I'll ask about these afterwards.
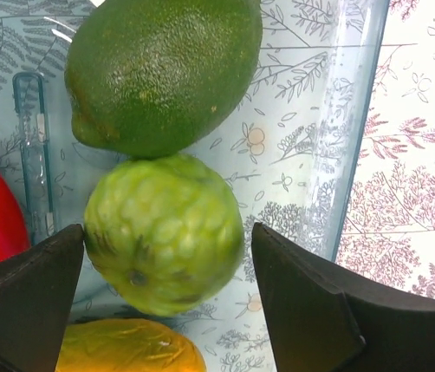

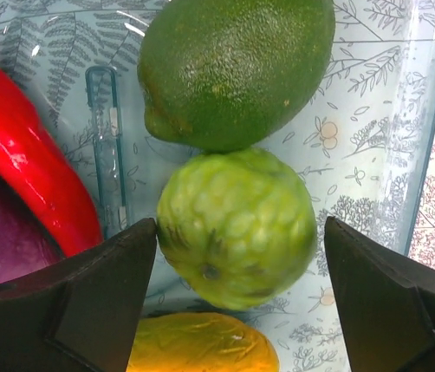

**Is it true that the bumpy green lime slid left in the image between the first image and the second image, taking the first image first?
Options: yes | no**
no

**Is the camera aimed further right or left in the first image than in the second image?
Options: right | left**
right

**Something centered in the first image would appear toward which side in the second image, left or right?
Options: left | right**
right

